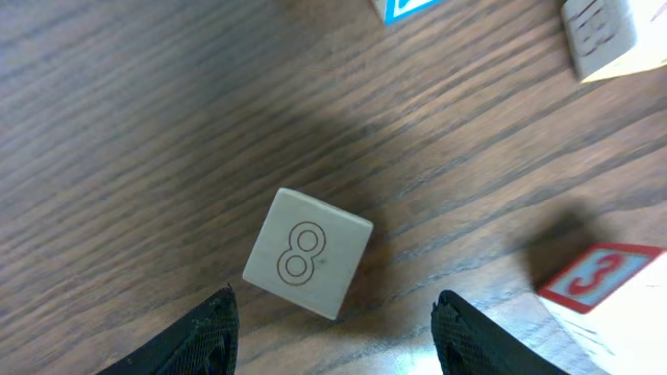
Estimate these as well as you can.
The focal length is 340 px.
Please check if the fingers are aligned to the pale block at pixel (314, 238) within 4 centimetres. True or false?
true
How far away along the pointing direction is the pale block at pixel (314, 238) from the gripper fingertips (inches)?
0.4 inches
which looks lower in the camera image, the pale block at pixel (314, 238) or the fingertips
the fingertips
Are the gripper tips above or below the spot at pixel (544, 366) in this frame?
above
